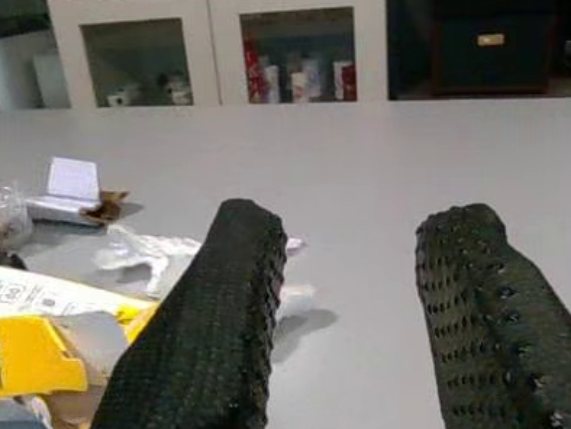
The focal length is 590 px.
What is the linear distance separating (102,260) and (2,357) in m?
0.144

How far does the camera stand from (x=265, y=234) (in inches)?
3.52

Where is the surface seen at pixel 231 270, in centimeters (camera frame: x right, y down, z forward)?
(-0.7, 0.7, 7.6)

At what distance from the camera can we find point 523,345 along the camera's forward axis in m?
0.065

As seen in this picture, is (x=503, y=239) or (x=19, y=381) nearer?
(x=503, y=239)

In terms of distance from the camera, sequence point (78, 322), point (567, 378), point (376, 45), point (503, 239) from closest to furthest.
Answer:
point (567, 378) < point (503, 239) < point (78, 322) < point (376, 45)

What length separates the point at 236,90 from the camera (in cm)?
127.4

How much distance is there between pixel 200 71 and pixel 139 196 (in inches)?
30.51

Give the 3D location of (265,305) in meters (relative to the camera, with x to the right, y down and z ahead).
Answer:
(-0.002, 0.012, 0.078)

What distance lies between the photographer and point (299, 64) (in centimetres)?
126.6

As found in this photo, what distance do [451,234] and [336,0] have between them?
114.6cm

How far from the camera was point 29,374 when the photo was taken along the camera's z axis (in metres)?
0.246

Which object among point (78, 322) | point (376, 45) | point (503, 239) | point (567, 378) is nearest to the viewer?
point (567, 378)

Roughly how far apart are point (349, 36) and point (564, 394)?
1.206 metres

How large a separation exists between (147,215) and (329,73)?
845 mm

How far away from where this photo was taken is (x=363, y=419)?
262mm

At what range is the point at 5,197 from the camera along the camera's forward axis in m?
0.453

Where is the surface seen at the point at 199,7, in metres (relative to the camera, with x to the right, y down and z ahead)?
(-0.179, -0.430, 1.213)

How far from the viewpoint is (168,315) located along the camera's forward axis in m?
0.069

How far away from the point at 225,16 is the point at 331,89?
0.274m

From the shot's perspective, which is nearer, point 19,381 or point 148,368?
point 148,368

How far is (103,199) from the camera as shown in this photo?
19.52 inches

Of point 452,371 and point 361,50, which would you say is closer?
point 452,371
